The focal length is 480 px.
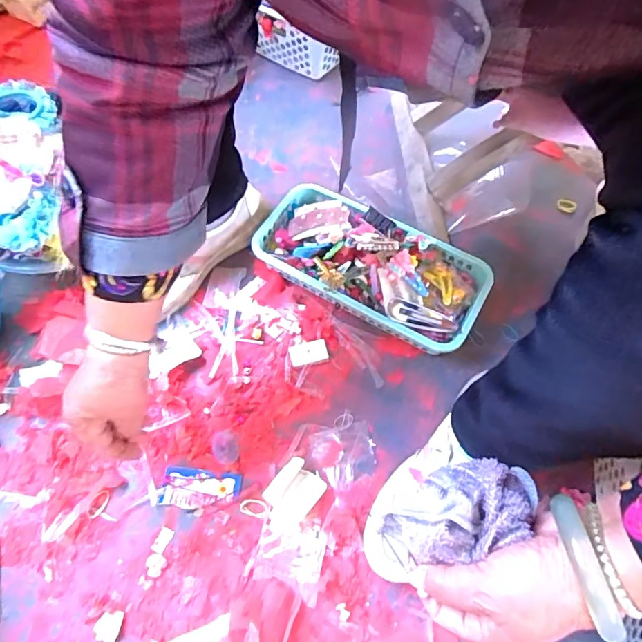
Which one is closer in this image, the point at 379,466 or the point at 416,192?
the point at 379,466

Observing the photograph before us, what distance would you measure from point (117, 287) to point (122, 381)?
0.248 ft

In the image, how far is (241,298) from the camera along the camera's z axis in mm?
588

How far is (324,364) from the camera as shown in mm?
550

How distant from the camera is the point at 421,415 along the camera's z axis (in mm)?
528

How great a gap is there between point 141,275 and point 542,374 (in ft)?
0.909

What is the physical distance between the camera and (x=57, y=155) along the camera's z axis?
0.524m

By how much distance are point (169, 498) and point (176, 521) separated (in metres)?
0.023

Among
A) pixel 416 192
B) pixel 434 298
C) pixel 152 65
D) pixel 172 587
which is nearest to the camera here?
pixel 152 65

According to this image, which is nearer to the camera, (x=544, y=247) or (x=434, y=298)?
(x=434, y=298)

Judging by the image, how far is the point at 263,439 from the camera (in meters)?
0.516

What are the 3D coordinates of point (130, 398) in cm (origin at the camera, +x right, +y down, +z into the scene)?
(-15.1, 6.1, 38.4)

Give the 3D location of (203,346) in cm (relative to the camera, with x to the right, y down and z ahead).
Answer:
(-13.6, 3.0, 56.0)

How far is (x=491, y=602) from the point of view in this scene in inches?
10.41

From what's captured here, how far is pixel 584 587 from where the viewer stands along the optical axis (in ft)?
0.819

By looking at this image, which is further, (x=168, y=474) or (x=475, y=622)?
(x=168, y=474)

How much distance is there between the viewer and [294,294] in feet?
1.931

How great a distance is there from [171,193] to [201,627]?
14.97 inches

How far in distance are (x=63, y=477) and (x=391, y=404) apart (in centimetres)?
35.3

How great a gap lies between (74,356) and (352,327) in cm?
31.0

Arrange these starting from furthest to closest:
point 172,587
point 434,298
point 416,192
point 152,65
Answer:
point 416,192 → point 434,298 → point 172,587 → point 152,65

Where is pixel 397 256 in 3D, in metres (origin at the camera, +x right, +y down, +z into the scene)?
(0.083, -0.071, 0.526)

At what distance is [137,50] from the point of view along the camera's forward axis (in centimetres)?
26.9
